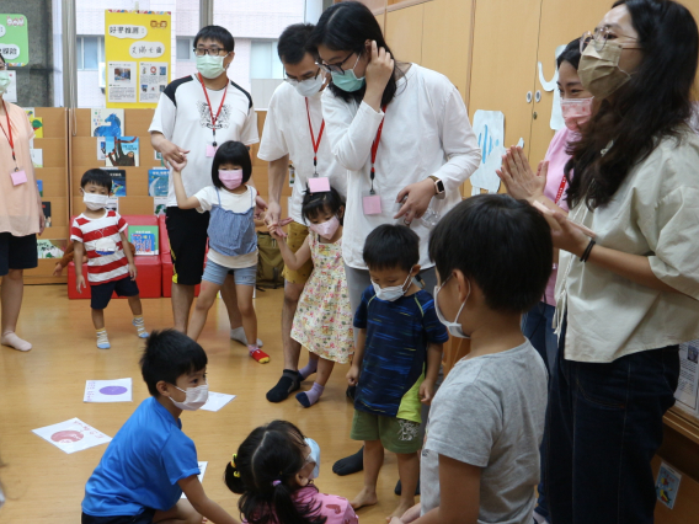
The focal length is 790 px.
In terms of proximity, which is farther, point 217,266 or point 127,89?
point 127,89

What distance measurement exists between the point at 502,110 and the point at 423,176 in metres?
0.90

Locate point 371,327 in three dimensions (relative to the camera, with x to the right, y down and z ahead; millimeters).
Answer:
(74, 234, 2817)

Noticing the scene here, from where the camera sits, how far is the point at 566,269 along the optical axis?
2.10 m

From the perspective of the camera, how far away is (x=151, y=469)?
2.35 meters

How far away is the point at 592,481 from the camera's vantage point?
1934 mm

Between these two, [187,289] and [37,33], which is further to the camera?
[37,33]

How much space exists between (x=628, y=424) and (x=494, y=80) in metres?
2.20

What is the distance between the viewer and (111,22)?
6281 mm

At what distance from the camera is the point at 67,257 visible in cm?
485

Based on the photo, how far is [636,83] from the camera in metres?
1.84

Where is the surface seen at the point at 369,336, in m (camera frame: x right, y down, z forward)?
(0.07, 0.26, 2.81)

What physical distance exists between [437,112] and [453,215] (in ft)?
5.07

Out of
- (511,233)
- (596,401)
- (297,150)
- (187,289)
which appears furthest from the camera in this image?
(187,289)

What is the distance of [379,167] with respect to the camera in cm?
296

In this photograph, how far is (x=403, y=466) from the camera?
286cm

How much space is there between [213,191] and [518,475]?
3.18m

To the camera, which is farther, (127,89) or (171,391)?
(127,89)

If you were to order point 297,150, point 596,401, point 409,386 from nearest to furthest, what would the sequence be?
point 596,401 → point 409,386 → point 297,150

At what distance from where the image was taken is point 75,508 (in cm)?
277

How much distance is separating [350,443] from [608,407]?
176 centimetres

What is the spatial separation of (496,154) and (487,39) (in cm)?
54

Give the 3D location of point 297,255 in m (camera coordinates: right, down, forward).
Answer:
(-0.27, -0.03, 4.03)
